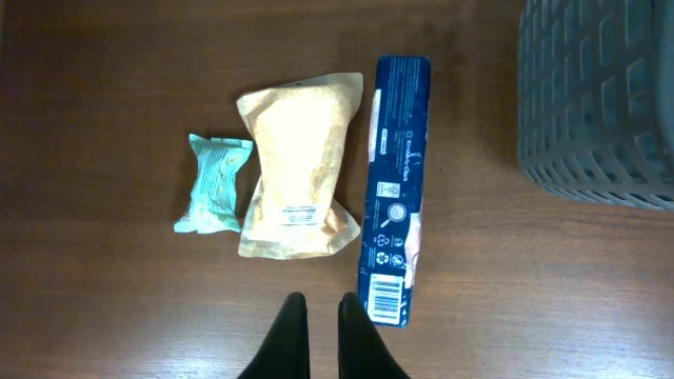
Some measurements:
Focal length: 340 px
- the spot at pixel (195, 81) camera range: 456 millimetres
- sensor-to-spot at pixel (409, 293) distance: 330 millimetres
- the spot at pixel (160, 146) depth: 458 millimetres
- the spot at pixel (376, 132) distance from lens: 339 millimetres
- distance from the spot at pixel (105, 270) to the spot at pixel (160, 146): 182 millimetres
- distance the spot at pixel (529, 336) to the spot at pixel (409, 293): 162 millimetres
